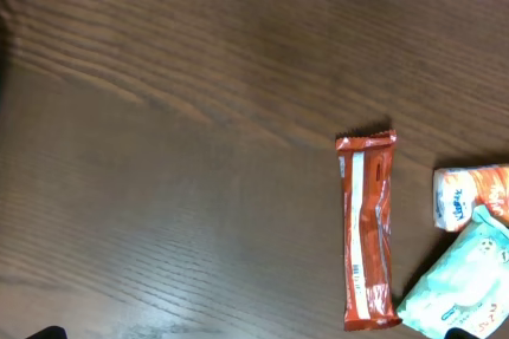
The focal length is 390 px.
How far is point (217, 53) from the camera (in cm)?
34.2
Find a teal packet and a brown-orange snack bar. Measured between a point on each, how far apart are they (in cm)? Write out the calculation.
Teal packet: at (464, 297), depth ≈ 32.7 cm
Brown-orange snack bar: at (366, 152), depth ≈ 33.6 cm
Gap in the image plane ≈ 14.9 cm
Depth gap = 33.6 − 32.7 = 0.9 cm
Total distance = √(gap in the image plane² + depth gap²) = √(14.9² + 0.9²) = 14.9 cm
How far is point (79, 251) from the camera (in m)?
0.35
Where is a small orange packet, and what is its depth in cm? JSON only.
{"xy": [493, 187], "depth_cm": 32.6}
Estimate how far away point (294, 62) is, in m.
0.34
